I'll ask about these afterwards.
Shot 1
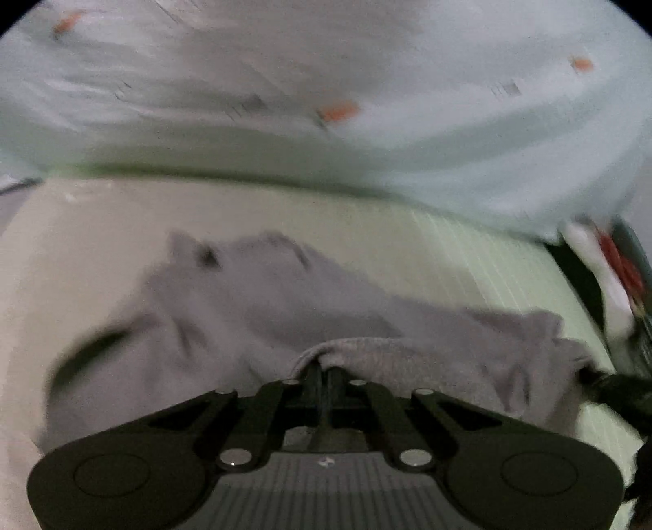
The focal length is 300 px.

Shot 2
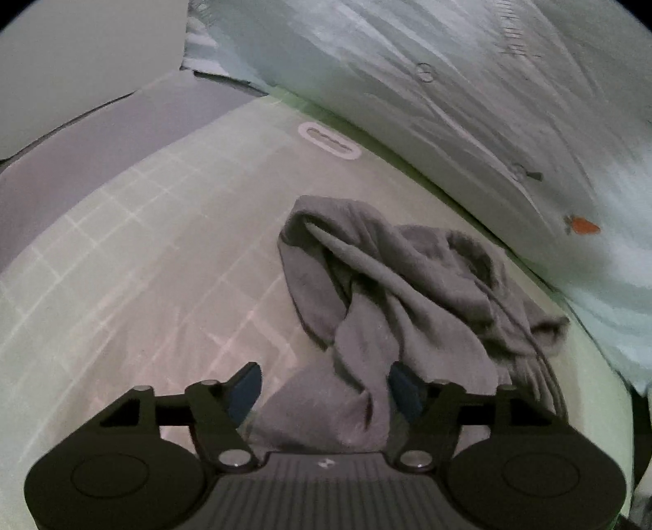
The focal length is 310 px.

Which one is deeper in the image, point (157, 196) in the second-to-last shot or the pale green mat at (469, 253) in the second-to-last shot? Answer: The pale green mat at (469, 253) in the second-to-last shot.
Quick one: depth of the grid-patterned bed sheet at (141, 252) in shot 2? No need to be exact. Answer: 232 mm.
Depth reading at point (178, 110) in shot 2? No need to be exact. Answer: 363 mm.
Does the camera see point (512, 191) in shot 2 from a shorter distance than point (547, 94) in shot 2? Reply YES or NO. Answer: NO.
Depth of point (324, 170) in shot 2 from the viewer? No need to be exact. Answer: 387 mm.
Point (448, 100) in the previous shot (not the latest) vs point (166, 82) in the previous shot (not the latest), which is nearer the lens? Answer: Point (166, 82) in the previous shot (not the latest).
